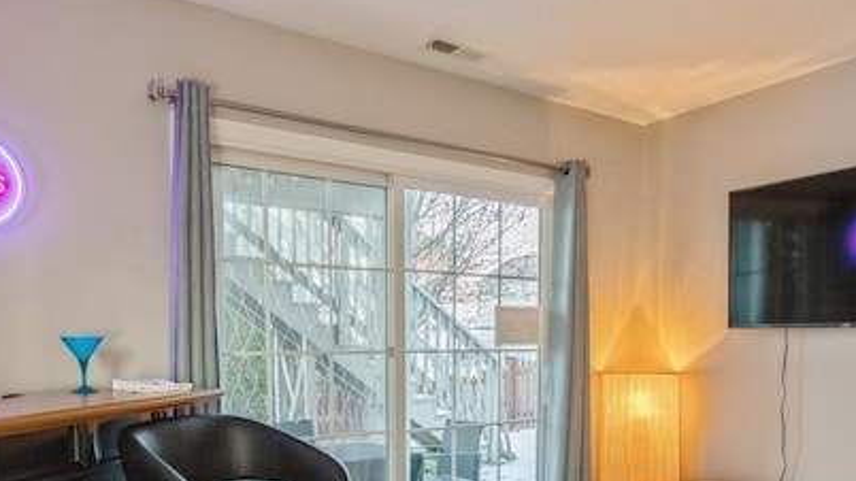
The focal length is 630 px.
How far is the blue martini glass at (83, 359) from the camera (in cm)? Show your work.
Edge pixels: (82, 334), (83, 394)
Real size ≈ 19.6 cm
Apparent size = √((83 − 82)² + (394 − 334)²) = 60 px
Depth = focal length × real size / apparent size = 630 × 19.6 / 60 = 205.8 cm
